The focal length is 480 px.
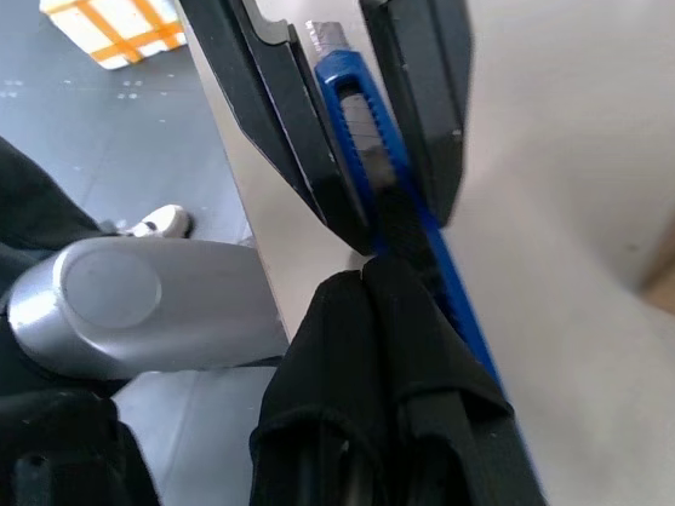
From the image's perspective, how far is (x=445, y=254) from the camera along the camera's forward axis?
10.5cm

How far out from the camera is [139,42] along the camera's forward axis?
1.197 meters

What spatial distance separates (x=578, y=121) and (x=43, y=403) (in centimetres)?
26.1

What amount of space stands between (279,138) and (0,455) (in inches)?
8.21

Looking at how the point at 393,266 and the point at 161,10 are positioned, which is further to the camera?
the point at 161,10

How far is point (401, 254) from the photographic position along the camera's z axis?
104mm

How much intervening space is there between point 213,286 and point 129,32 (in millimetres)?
1101

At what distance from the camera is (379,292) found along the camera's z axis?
0.255 feet

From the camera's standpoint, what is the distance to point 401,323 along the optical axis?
0.069 m

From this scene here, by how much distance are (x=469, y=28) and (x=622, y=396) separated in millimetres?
76

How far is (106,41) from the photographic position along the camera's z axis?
46.32 inches

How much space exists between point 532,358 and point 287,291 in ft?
0.194

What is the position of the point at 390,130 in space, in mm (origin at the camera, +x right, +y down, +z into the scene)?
(12, -29, 112)

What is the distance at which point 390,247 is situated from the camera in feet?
0.345

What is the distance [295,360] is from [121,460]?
0.244 meters

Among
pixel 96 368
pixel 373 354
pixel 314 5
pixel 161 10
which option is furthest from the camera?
pixel 161 10

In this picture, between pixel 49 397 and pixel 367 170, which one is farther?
pixel 49 397

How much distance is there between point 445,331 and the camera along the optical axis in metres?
0.068

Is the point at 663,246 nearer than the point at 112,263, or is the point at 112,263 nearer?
the point at 663,246

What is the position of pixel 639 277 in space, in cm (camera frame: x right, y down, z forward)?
(6.3, 0.5, 9.9)

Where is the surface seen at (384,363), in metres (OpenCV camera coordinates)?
(0.006, 0.015, 0.067)

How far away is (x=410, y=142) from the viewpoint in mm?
88

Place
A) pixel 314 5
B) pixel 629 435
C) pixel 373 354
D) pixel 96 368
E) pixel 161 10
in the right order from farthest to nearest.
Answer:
pixel 161 10, pixel 96 368, pixel 314 5, pixel 629 435, pixel 373 354
